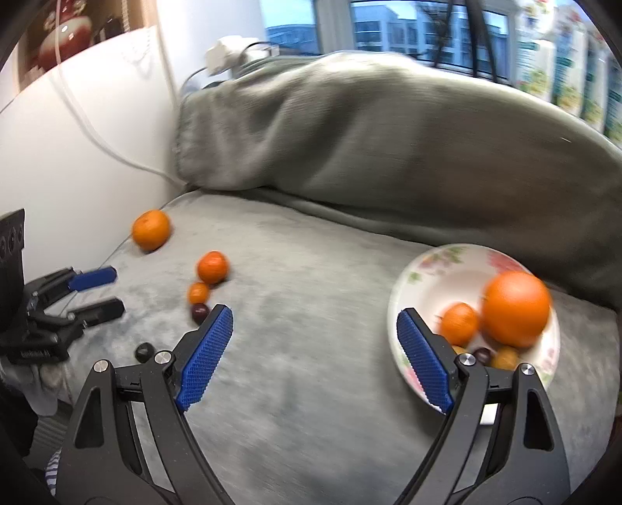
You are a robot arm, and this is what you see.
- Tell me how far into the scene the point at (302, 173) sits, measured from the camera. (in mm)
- The depth is 305mm.
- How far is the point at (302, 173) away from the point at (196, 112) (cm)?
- Straight line: 23.9cm.
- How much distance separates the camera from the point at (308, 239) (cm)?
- It's about 29.8cm away.
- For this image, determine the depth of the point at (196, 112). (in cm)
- Somewhere near 33.7cm.
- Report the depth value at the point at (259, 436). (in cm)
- It's roughly 14.0cm from the lens.
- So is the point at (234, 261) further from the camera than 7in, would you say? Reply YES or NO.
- YES.
